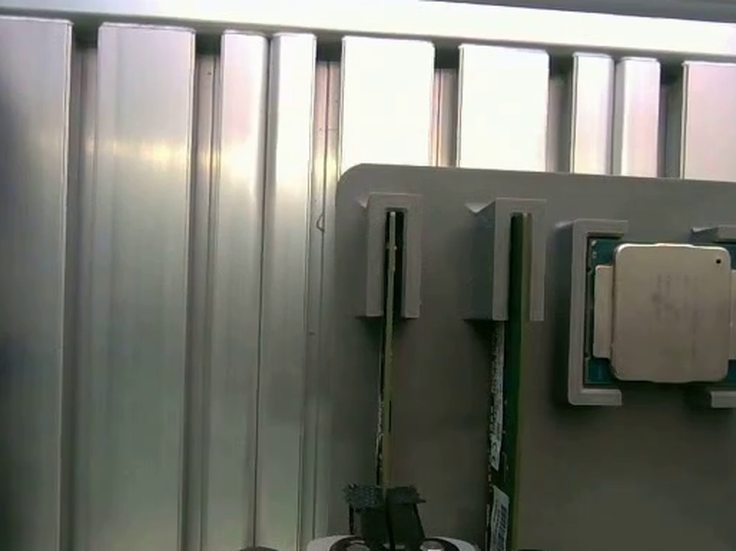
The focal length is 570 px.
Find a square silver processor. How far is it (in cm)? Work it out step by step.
Pixel: (670, 288)
Edge pixels: (672, 245), (672, 382)
Size in pixels = 382 - 245 = 137 px
Physical size ≈ 4.3 cm
Depth = focal length · physical size / size in pixels = 570 · 4.3 / 137 = 17.9 cm
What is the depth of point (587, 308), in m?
0.177
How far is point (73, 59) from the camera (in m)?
0.184
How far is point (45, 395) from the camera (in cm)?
18.2
